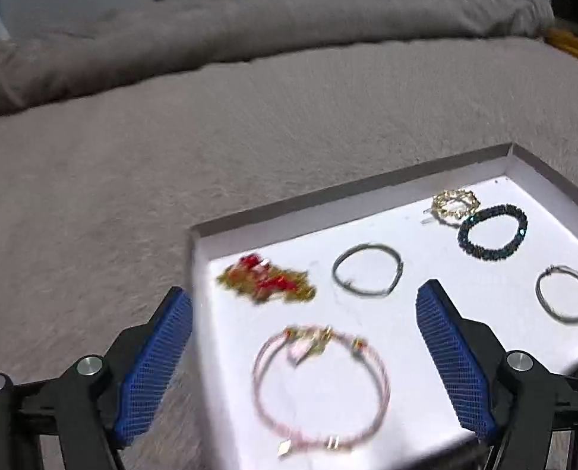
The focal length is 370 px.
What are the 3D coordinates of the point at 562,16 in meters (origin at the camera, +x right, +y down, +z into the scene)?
(1.209, -0.929, 1.055)

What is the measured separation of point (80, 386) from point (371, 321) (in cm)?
17.8

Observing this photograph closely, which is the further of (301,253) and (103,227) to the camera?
(103,227)

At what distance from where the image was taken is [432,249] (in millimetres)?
252

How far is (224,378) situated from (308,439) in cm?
6.0

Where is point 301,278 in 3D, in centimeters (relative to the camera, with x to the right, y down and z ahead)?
(0.8, 2.9, 24.6)

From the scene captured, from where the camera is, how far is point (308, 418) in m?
0.174

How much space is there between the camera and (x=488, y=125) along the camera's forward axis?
0.384 m

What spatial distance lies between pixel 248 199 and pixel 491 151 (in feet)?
0.727

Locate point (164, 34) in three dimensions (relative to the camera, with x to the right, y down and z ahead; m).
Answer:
(-0.252, -0.389, 0.614)

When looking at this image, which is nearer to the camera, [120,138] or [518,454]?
[518,454]

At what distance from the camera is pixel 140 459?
16.1cm

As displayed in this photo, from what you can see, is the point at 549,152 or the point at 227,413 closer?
the point at 227,413

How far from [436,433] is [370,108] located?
39.4 centimetres

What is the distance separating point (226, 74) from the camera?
0.599m

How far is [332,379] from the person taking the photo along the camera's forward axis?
0.190 metres

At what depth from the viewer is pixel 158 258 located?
10.91 inches

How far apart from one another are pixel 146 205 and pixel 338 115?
0.256 m

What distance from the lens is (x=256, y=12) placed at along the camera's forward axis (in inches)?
25.09

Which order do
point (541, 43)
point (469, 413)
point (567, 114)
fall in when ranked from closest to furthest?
point (469, 413) < point (567, 114) < point (541, 43)

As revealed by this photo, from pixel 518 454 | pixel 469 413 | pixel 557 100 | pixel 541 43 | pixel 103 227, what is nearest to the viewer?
pixel 518 454

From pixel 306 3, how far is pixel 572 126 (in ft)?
1.869

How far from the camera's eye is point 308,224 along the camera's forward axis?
27.5cm
